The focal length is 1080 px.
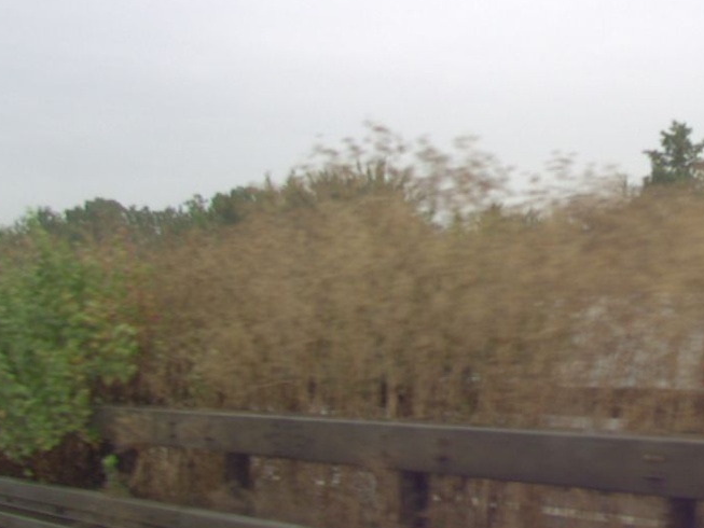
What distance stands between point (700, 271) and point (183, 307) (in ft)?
12.5

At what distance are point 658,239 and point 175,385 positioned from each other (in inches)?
127

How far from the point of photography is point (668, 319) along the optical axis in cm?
341

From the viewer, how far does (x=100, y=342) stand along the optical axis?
6.27 m

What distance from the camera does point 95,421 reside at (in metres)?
6.14

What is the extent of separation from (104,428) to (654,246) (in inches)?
136

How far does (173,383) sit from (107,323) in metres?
0.46

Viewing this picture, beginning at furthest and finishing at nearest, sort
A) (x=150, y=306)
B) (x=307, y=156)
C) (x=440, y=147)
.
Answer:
1. (x=307, y=156)
2. (x=150, y=306)
3. (x=440, y=147)

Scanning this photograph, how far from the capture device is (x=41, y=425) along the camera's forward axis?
19.9 ft

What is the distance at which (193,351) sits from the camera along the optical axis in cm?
620

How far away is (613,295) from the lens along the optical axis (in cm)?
355

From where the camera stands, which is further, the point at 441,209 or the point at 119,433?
the point at 119,433

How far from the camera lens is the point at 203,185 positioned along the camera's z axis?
7203 millimetres

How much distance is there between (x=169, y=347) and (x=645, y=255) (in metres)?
3.63

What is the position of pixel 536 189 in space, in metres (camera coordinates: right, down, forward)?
(0.98, -0.39, 5.67)

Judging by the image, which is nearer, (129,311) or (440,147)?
(440,147)

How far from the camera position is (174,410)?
6140 millimetres

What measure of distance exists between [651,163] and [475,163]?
34.6 meters

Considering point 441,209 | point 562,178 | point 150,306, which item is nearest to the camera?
point 441,209

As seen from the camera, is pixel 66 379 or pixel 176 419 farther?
pixel 66 379

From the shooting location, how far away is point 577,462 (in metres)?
6.04

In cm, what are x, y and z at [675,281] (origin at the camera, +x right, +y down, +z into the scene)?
(109, 5, 351)

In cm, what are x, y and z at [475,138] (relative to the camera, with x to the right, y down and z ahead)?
(58, -56, 495)
